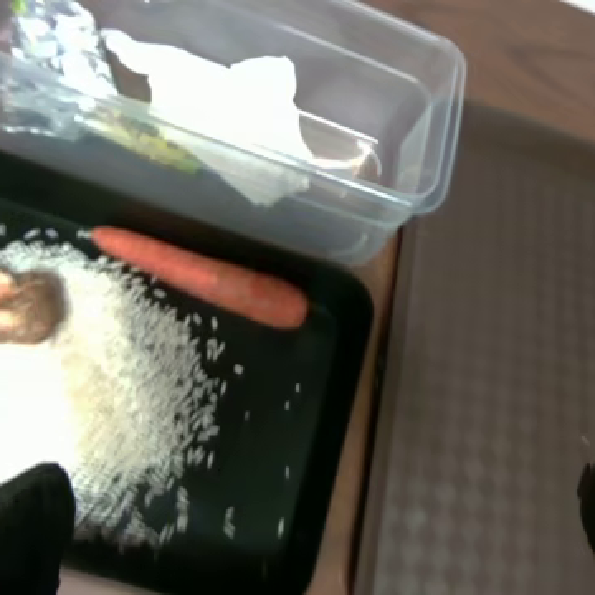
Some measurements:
The straight-line distance between the gripper tips and the carrot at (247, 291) is 23 centimetres.
The arm's lateral step to align the jaws with the black tray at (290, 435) is 2 centimetres left.
Projected onto the approach axis, the distance from the fingertips to the black tray comes to 18 centimetres.
